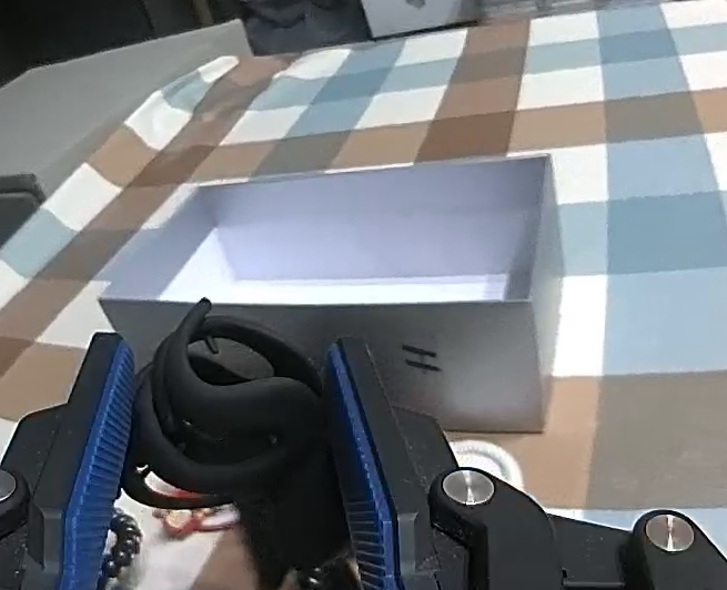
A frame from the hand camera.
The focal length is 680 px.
(1) Which of the point at (36, 270) and the point at (173, 148) is at the greater distance from the camera?
Solution: the point at (173, 148)
(2) Distance of the point at (634, 354) from camera < 0.34 m? (yes/no)
Solution: yes
(3) camera to the point at (455, 488) distance pls
I need it in metres. Round it.
Solution: approx. 0.08 m
(4) Which is the more faraway one, the point at (169, 4) or the point at (77, 242)?
Solution: the point at (169, 4)
